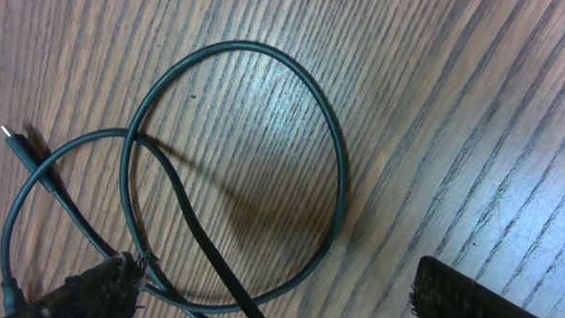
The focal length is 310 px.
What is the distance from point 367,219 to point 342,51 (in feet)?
0.239

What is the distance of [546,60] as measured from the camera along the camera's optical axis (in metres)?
0.111

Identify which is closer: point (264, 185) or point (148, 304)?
point (264, 185)

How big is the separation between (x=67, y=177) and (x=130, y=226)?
0.161ft

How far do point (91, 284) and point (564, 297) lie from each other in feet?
0.559

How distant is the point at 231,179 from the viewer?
0.148m

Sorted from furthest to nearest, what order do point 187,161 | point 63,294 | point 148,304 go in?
point 148,304 > point 187,161 > point 63,294

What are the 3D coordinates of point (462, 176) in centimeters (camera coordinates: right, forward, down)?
(7.3, 12.5, 0.7)

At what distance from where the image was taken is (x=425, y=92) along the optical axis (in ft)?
0.401

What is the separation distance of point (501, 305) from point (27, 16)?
226 mm

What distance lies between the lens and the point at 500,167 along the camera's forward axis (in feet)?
0.397

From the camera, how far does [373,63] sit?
12.4 centimetres

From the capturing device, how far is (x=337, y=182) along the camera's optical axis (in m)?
0.134

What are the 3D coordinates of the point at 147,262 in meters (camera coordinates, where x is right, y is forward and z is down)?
(-0.073, 0.165, 0.056)

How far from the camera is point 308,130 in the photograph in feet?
0.443

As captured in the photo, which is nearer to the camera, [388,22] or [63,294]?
[63,294]

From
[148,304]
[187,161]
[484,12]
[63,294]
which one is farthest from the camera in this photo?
[148,304]

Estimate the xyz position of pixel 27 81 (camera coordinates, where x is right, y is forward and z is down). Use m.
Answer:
(-0.137, 0.164, -0.042)

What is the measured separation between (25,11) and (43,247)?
0.435ft

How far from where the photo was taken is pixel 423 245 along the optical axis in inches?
5.25

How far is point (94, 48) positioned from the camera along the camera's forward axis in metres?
0.151

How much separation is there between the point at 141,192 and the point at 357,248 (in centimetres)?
11.2

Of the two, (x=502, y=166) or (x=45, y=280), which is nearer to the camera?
(x=502, y=166)
